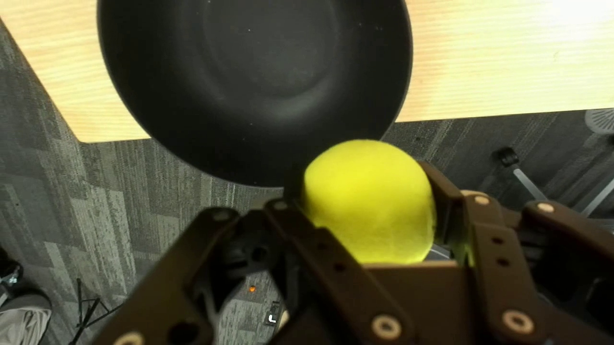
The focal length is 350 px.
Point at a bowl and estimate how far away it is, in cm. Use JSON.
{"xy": [269, 52], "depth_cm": 25.4}
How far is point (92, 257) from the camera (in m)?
1.873
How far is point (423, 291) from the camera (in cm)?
8.6
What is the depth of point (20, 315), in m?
1.962
